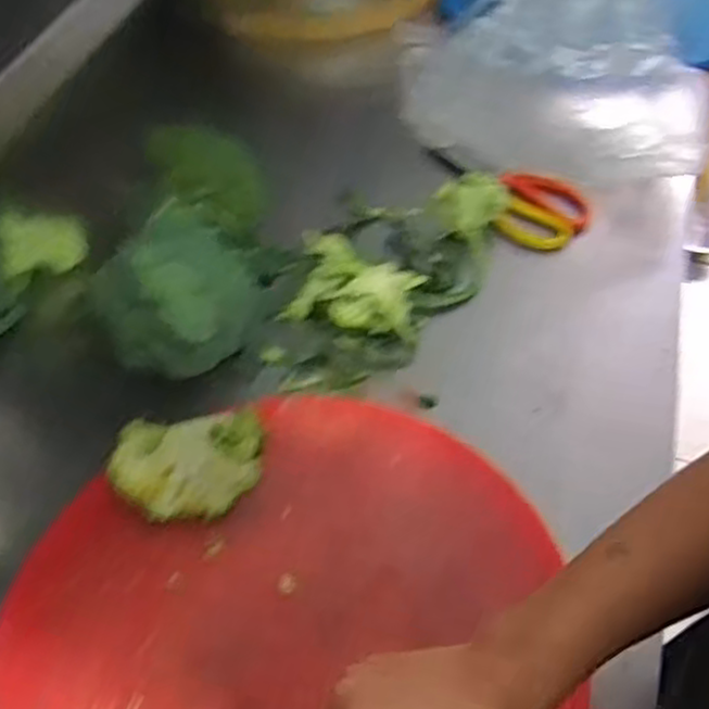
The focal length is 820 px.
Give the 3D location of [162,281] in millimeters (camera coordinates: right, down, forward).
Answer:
(-152, -58, 662)

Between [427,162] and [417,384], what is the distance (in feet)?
0.994

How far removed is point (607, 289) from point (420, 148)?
26.4 centimetres

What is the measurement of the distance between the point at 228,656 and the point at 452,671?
0.245 metres

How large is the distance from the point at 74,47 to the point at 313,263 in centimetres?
45.8

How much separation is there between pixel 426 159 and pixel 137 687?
1.978 feet

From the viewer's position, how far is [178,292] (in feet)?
2.174

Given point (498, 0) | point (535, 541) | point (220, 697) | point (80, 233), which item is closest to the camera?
point (220, 697)

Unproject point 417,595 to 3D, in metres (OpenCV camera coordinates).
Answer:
(0.047, 0.179, 0.604)

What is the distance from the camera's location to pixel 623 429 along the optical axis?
0.669 metres

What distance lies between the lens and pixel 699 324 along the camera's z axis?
169.5cm

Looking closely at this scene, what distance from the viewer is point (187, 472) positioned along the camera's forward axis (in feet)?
1.995

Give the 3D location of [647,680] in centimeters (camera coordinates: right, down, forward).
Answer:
(20.1, 22.3, 54.5)

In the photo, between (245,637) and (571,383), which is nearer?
(245,637)

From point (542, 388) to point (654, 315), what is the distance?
14.5cm

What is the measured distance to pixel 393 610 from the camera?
1.964 ft

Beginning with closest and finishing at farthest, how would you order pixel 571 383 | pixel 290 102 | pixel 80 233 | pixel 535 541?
pixel 535 541 → pixel 571 383 → pixel 80 233 → pixel 290 102

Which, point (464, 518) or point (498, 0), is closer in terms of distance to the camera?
point (464, 518)

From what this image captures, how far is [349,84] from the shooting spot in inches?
41.62

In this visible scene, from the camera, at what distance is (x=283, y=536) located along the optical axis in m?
0.620

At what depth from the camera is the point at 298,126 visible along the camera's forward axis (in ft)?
3.717

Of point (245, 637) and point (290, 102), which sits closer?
point (245, 637)

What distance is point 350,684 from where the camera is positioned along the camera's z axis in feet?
1.265
